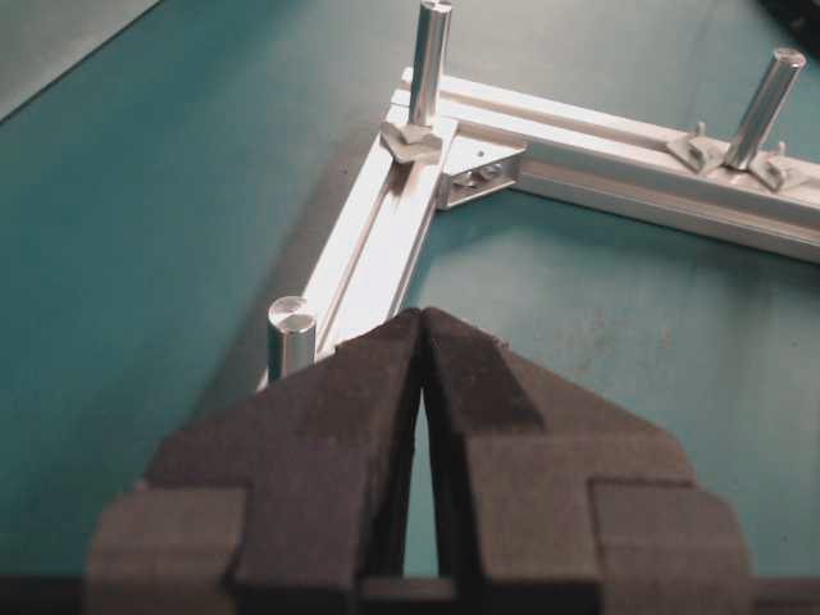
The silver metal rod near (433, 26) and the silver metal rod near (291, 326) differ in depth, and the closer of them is the silver metal rod near (291, 326).
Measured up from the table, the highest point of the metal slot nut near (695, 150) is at 3 cm.
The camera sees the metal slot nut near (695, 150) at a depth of 35 cm.
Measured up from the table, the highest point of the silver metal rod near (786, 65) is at 8 cm.
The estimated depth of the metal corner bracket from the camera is 35 cm.
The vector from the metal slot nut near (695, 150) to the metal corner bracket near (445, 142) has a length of 11 cm.
